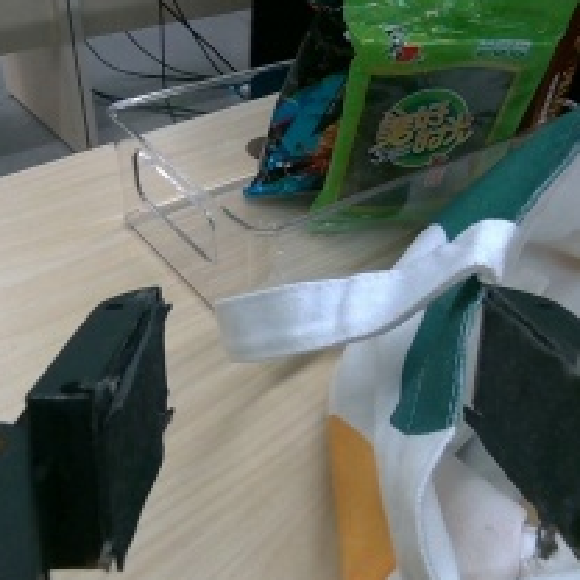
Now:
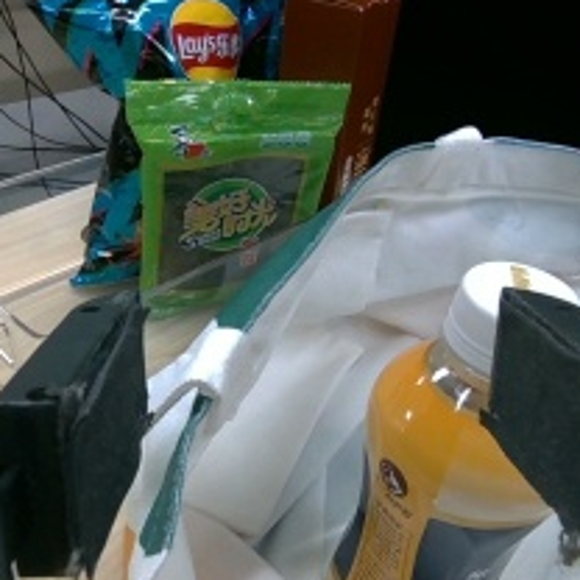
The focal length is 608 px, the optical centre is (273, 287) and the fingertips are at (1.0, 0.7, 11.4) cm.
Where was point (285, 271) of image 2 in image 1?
[553, 169]
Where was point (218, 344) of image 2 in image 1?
[492, 233]
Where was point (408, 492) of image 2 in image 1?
out of view
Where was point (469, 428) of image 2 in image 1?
out of view
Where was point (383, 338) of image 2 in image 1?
[572, 272]
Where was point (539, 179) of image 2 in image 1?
out of view
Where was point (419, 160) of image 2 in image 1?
out of view
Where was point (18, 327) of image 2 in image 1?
[228, 219]
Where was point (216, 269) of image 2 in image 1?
[400, 186]
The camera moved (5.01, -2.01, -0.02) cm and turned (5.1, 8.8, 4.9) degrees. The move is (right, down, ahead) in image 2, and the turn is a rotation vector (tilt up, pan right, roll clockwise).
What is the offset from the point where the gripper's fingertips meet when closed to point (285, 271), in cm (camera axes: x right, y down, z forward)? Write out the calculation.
Same point in image 1: (553, 169)
Lens distortion: small
Without the rotation = (553, 169) rotated by (-5.1, -8.8, -4.9) degrees = (436, 211)
Shift in x = 436 − 285 = 151 px
Pixels from centre = 436 − 273 = 163 px
Depth = (focal length × move right − pixels from centre × move ahead) ÷ shift = (608 × 5.01 − 163 × (-0.02)) ÷ 151 = (3046.08 − (-3.26)) ÷ 151 = 3049.34 ÷ 151 = 20.2 cm
Right of the camera = (x − centre x) × depth ÷ focal length = (285 − 273) × 20.2 ÷ 608 = 0.4 cm
Down from the camera = (y − centre y) × depth ÷ focal length = (271 − 287) × 20.2 ÷ 608 = -0.5 cm
Offset = (right, down, depth) − fingertips = (0.4, -0.5, 20.2) − (1.0, 0.7, 11.4) = (-0.6, -1.2, 8.8) cm
Would the fingertips close on that exact spot? no
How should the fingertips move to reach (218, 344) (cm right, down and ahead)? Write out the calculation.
Same point in image 1: (492, 233)
Lens distortion: small
Without the rotation = (492, 233) rotated by (-5.1, -8.8, -4.9) degrees = (388, 275)
Shift in x = 388 − 218 = 170 px
Pixels from centre = 388 − 273 = 115 px
Depth = (focal length × move right − pixels from centre × move ahead) ÷ shift = (608 × 5.01 − 115 × (-0.02)) ÷ 170 = (3046.08 − (-2.3)) ÷ 170 = 3048.38 ÷ 170 = 17.9 cm
Right of the camera = (x − centre x) × depth ÷ focal length = (218 − 273) × 17.9 ÷ 608 = -1.6 cm
Down from the camera = (y − centre y) × depth ÷ focal length = (344 − 287) × 17.9 ÷ 608 = 1.7 cm
Offset = (right, down, depth) − fingertips = (-1.6, 1.7, 17.9) − (1.0, 0.7, 11.4) = (-2.6, 1.0, 6.5) cm
Would the fingertips close on that exact spot? no
